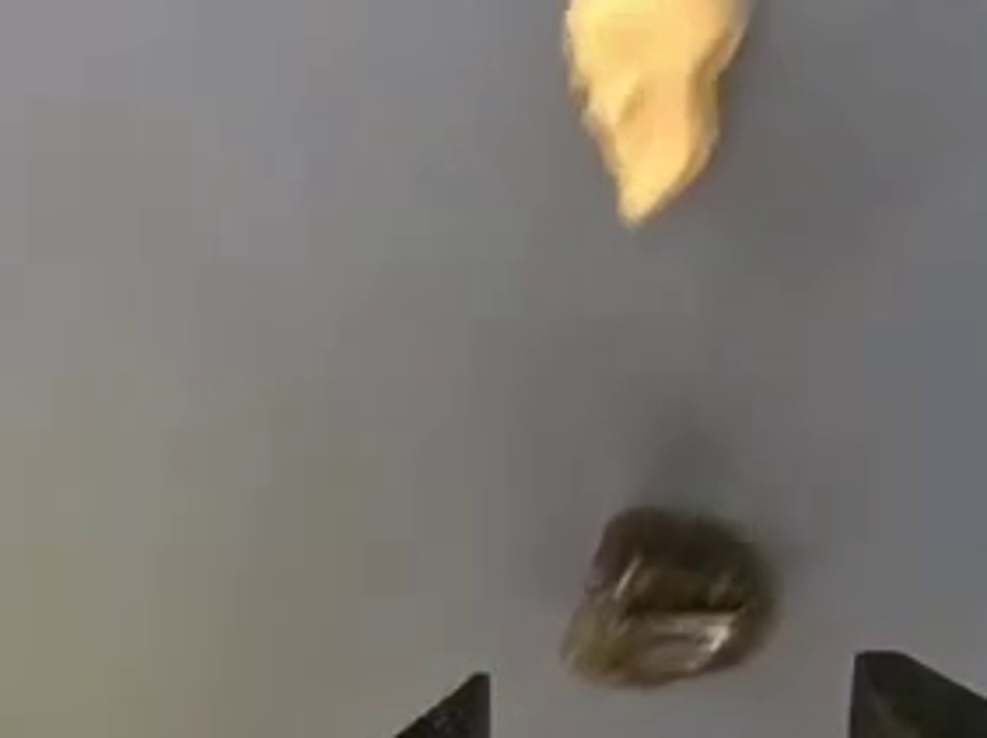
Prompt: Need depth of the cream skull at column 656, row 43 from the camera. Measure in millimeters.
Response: From where the picture was taken, the cream skull at column 656, row 43 is about 99 mm away.

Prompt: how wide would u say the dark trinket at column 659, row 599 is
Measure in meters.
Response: The span of the dark trinket at column 659, row 599 from edge to edge is 0.020 m.

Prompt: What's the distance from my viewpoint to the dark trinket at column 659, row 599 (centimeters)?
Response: From where the picture was taken, the dark trinket at column 659, row 599 is about 12.3 cm away.

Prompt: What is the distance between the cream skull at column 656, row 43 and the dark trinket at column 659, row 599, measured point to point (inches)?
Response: The distance from the cream skull at column 656, row 43 to the dark trinket at column 659, row 599 is 2.2 in.

